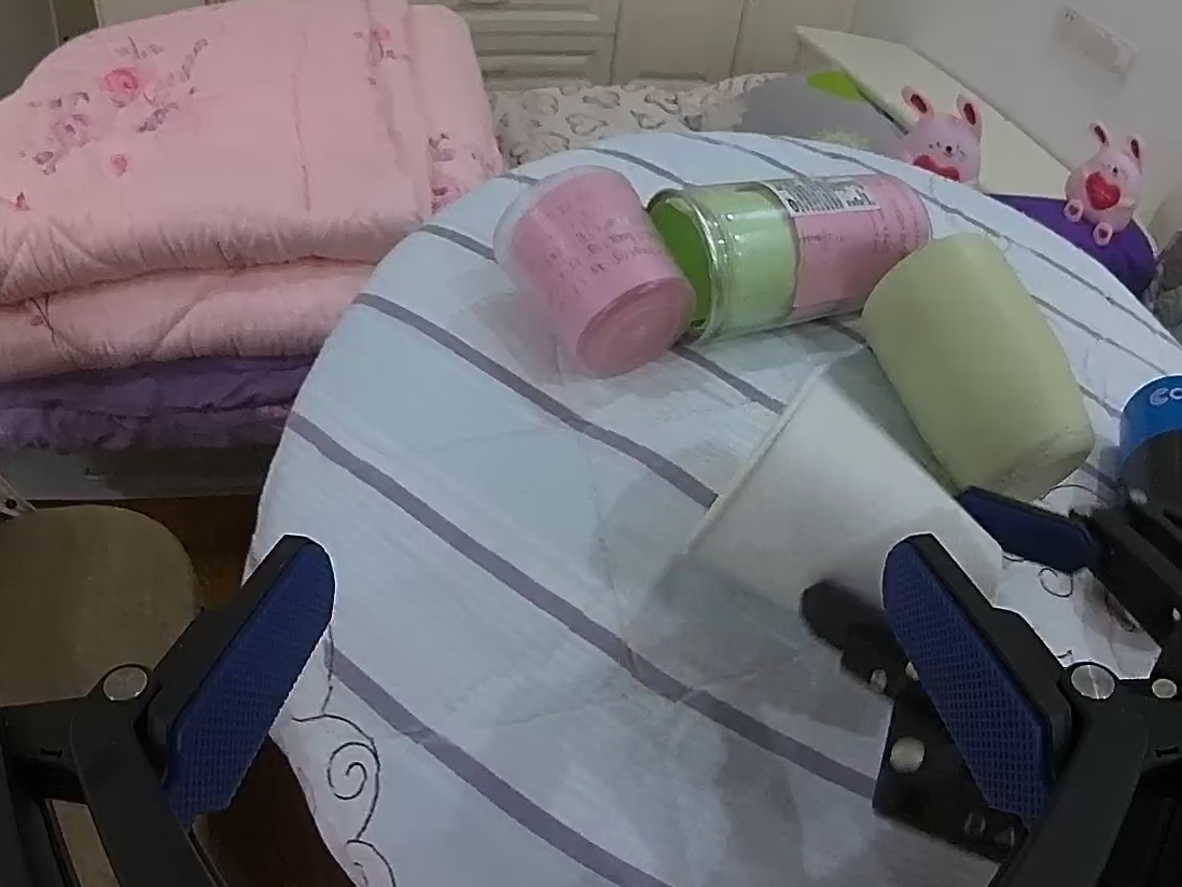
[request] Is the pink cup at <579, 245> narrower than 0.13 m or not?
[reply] yes
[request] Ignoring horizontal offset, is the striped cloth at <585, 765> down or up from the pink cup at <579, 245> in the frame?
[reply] down
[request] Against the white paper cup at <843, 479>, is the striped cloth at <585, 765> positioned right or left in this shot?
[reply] left
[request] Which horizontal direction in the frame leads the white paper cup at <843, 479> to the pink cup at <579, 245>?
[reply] left
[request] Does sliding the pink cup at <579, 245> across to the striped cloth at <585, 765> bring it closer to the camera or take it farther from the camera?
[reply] closer
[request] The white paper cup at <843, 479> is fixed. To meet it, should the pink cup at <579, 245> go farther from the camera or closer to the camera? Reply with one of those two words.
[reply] closer
